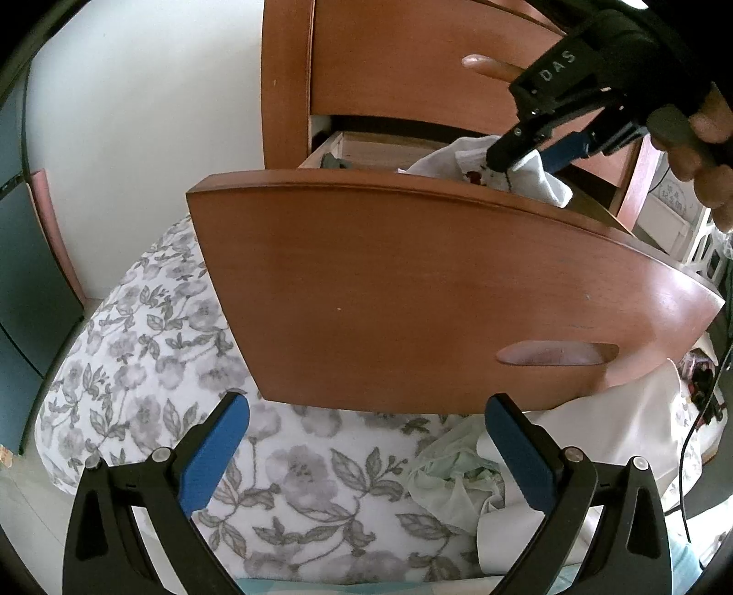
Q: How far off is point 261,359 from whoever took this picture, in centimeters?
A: 14.5
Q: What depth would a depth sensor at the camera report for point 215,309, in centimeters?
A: 40.3
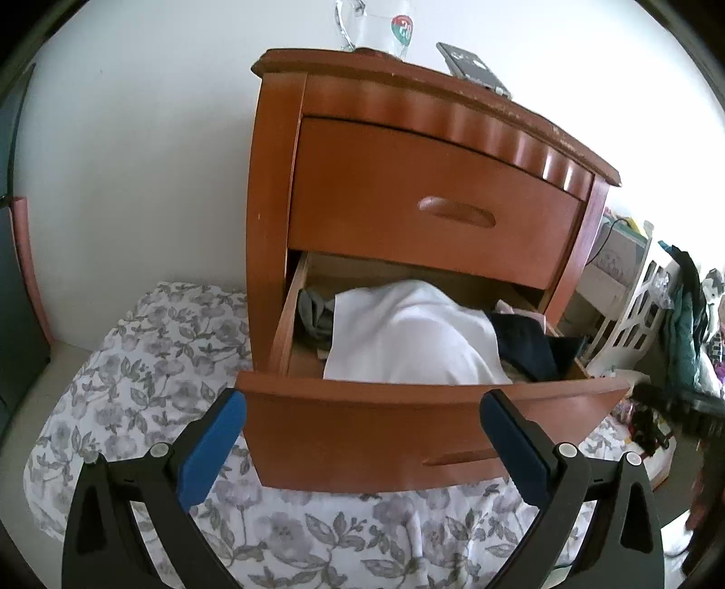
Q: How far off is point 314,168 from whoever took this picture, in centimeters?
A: 26.6
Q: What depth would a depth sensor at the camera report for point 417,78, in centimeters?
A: 19.4
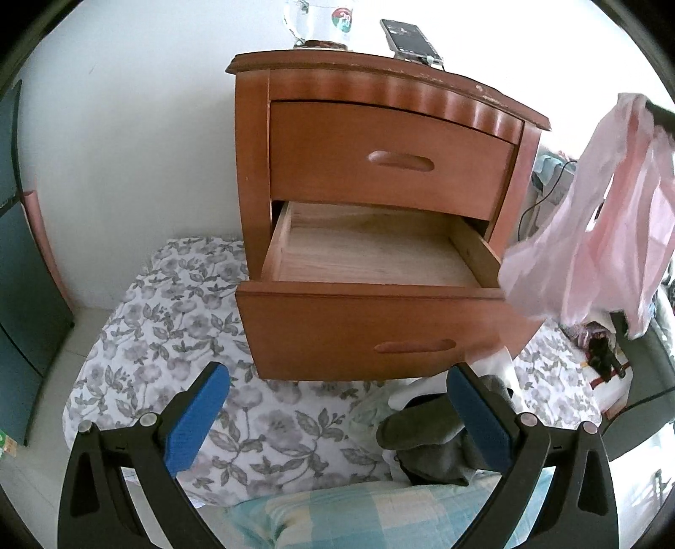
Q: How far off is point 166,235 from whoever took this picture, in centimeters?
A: 78.7
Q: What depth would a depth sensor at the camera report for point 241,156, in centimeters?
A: 30.9
